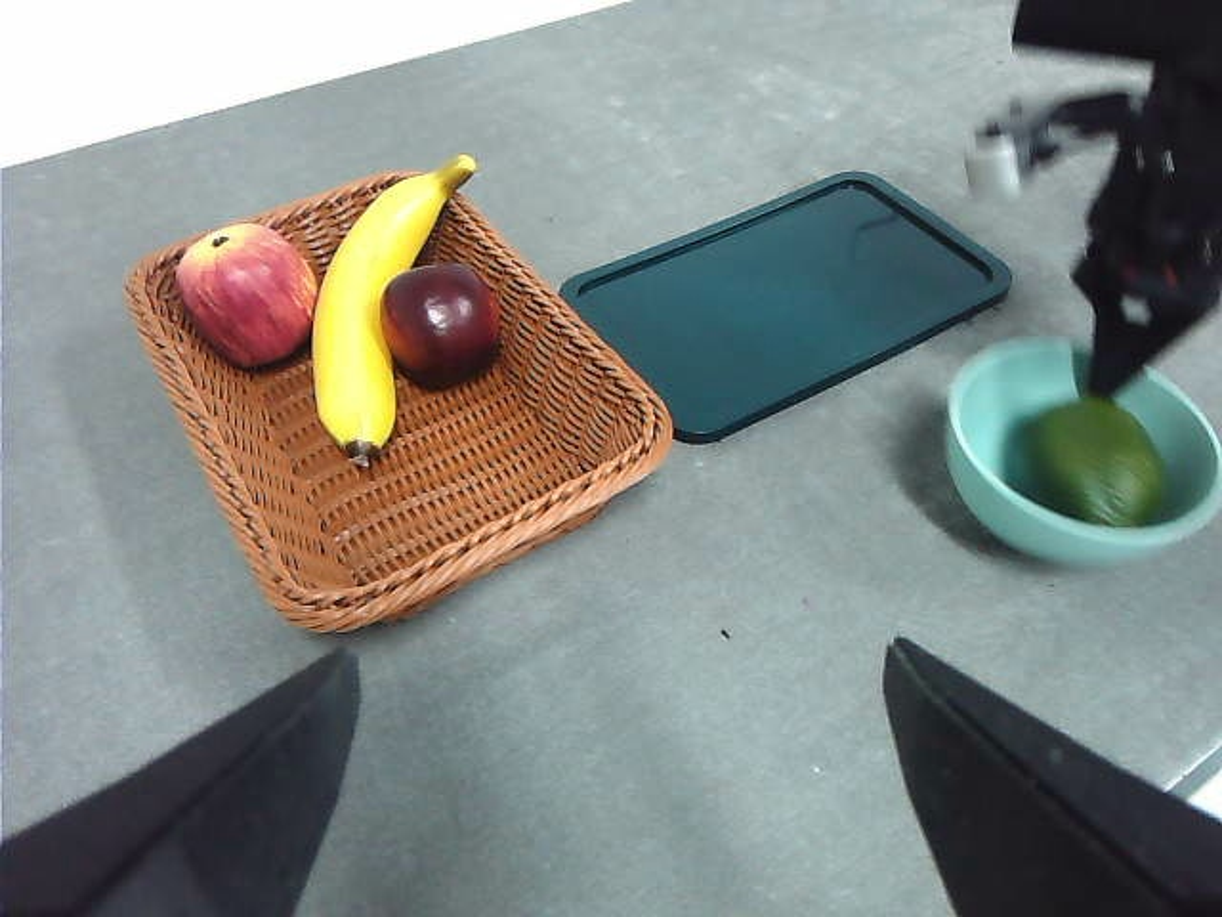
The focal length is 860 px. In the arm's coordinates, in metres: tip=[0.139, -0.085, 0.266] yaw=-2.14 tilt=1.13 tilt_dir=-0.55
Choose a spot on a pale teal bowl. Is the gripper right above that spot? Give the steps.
Pale teal bowl: at (982, 469)
Going straight down, the gripper lands: below the image
Gap right in the image ≈ 0.157 m
Gap up in the image ≈ 0.213 m
Image right, in the arm's axes = (cos(yaw), sin(yaw)) = (cos(-2.14), sin(-2.14)) = (-0.539, -0.842)
Image up, in the arm's axes = (-sin(yaw), cos(yaw)) = (0.842, -0.539)
Move = gap right × image right + gap up × image up = 0.157 × (-0.539, -0.842) + 0.213 × (0.842, -0.539) = (0.095, -0.247) m
Target = tip + move = (0.139, -0.085) + (0.095, -0.247) = (0.234, -0.332) m
Distance to move = √(0.095² + (-0.247)²) = 0.265 m
Lined up (within 0.02 m)? 0.265 ≥ 0.02, so no
